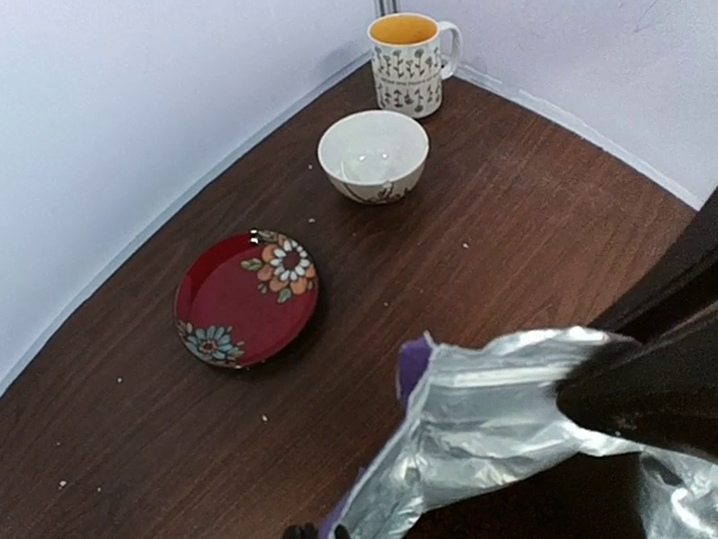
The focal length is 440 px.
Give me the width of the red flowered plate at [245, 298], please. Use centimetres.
15.8 centimetres
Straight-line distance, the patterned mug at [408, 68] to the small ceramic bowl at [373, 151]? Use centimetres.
11.2 centimetres
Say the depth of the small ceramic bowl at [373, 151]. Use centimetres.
47.9 centimetres
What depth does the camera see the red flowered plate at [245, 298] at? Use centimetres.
45.5 centimetres
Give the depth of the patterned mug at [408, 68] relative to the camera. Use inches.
17.8 inches
